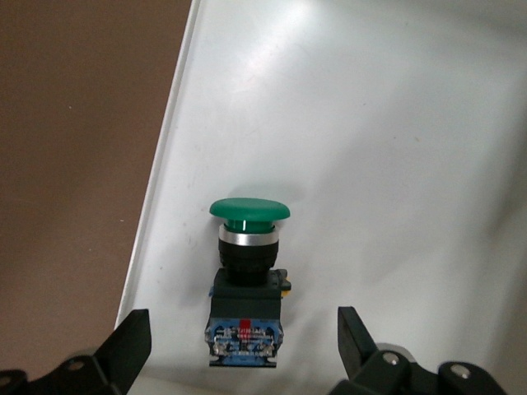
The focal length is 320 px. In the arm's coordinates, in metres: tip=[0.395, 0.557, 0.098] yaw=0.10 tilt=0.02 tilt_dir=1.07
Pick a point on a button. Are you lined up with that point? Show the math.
Button: at (248, 272)
Where the gripper would land: (244, 314)
Gap right in the picture ~ 0.003 m
Gap up in the picture ~ 0.026 m
Picture right, in the arm's axes = (cos(yaw), sin(yaw)) = (cos(0.10), sin(0.10)) = (0.995, 0.100)
Picture up, in the arm's axes = (-sin(yaw), cos(yaw)) = (-0.100, 0.995)
Move = gap right * picture right + gap up * picture up = 0.003 * (0.995, 0.100) + 0.026 * (-0.100, 0.995) = (0.000, 0.026) m
New position = tip + move = (0.395, 0.557) + (0.000, 0.026) = (0.395, 0.583) m
Distance to move = sqrt(0.000**2 + 0.026**2) = 0.026 m
Lined up (within 0.02 m)? 0.026 >= 0.02, so no
